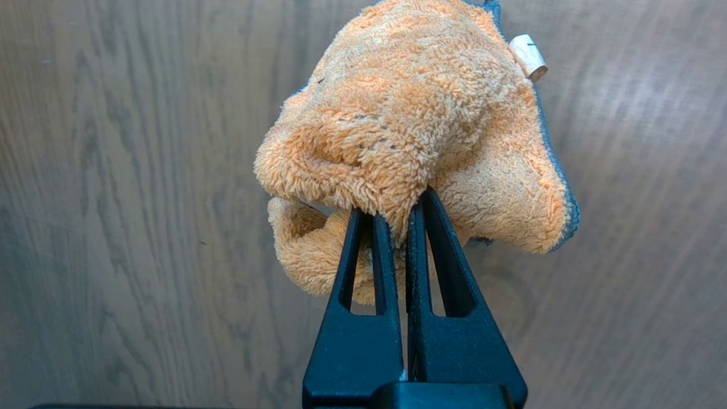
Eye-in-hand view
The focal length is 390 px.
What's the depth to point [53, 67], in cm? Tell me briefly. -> Roughly 32.6cm.
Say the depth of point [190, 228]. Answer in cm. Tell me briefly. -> Estimated at 34.3cm.
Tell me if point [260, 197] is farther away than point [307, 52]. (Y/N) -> Y
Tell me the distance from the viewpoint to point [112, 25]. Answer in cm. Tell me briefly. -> Maybe 29.2cm.
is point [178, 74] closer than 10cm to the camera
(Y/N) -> N
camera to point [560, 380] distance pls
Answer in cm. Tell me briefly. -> 27.9cm from the camera.
